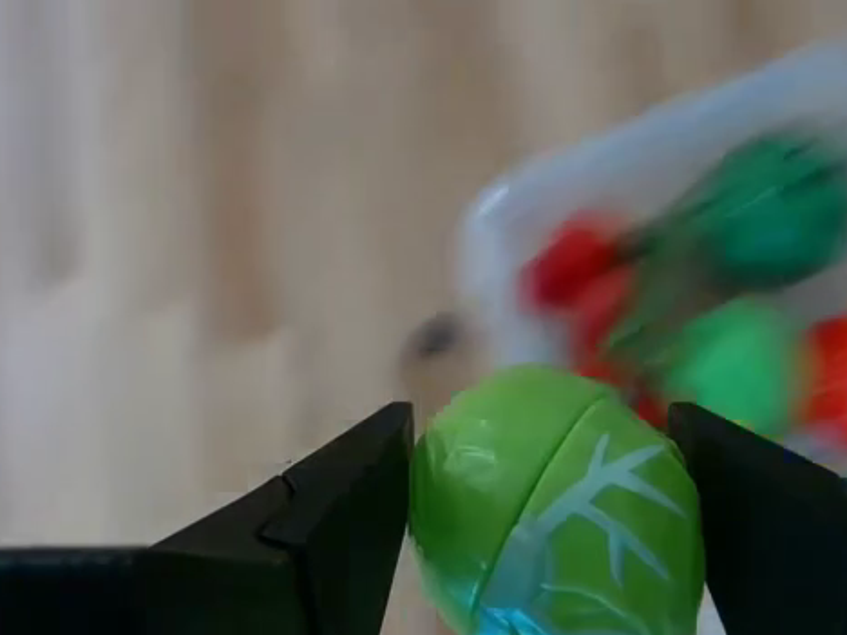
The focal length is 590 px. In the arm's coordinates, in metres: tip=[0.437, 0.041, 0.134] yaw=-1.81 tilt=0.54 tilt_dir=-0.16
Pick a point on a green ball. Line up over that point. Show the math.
Green ball: at (552, 507)
Where the gripper would land: (553, 433)
Error right in the image ≈ -0.002 m
Error up in the image ≈ -0.011 m
Image right, in the arm's axes = (cos(yaw), sin(yaw)) = (cos(-1.81), sin(-1.81)) = (-0.237, -0.972)
Image up, in the arm's axes = (-sin(yaw), cos(yaw)) = (0.972, -0.237)
Move = error right × image right + error up × image up = -0.002 × (-0.237, -0.972) + (-0.011) × (0.972, -0.237) = (-0.010, 0.005) m
Target = tip + move = (0.437, 0.041) + (-0.010, 0.005) = (0.427, 0.046) m
Distance to move = √((-0.010)² + 0.005²) = 0.011 m
Lined up before the move (within 0.02 m)? 0.011 < 0.02, so yes
